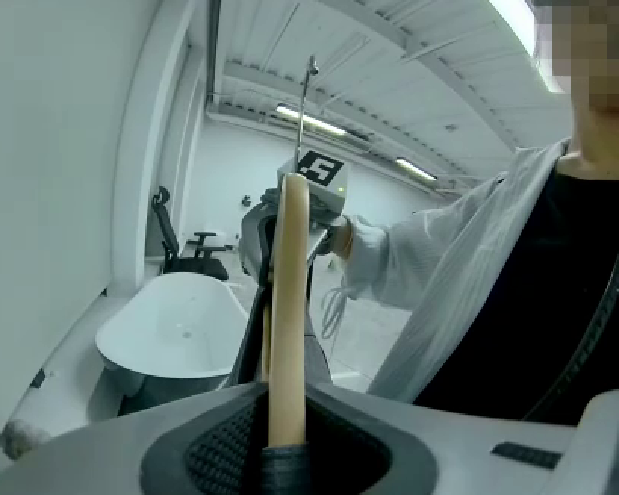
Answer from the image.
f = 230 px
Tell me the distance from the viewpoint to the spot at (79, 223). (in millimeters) 751 millimeters.
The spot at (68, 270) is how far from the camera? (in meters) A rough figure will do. 0.68 meters.
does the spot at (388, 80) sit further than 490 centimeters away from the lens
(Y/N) N.
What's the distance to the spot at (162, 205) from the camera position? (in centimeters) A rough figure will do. 176 centimeters.
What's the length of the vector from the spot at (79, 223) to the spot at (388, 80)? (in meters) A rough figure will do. 3.34 meters.
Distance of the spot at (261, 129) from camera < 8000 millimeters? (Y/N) Y.
